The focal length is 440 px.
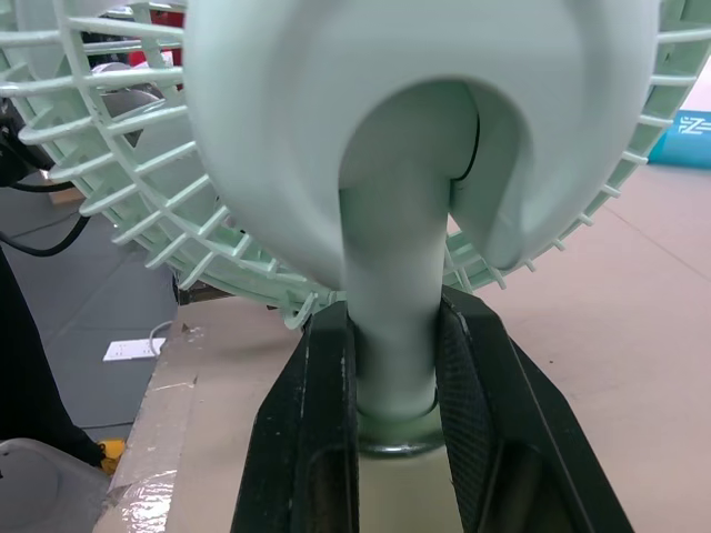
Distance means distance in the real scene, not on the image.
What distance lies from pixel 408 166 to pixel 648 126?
6.2 cm

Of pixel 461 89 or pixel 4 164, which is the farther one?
pixel 4 164

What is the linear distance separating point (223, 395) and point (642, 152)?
0.208 metres

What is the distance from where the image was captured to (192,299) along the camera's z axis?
0.304 m

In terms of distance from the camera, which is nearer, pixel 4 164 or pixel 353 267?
pixel 353 267

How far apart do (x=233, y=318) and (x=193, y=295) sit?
0.044 metres

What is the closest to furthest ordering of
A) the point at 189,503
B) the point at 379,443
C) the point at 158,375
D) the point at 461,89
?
1. the point at 461,89
2. the point at 379,443
3. the point at 189,503
4. the point at 158,375

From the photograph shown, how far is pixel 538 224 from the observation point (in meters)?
0.059

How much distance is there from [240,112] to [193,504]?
0.573 ft

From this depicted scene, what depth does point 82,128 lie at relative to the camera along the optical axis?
76mm

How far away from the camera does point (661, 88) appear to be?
0.087 metres

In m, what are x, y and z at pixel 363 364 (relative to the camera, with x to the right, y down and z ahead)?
(0.001, 0.019, 0.086)

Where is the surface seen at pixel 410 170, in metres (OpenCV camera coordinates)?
(0.007, -0.014, 0.062)

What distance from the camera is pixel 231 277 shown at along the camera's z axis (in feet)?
0.333

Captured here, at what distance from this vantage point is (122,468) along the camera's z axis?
7.55 inches

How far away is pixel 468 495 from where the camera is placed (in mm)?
68

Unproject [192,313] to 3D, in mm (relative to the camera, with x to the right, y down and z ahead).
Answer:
(-110, 29, 288)

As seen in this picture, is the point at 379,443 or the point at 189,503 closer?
the point at 379,443

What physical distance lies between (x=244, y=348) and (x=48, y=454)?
0.660 feet

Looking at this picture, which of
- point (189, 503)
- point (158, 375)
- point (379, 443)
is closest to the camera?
point (379, 443)

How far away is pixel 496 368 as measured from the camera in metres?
0.065

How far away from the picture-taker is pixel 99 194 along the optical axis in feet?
0.267

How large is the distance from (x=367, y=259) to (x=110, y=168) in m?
0.052
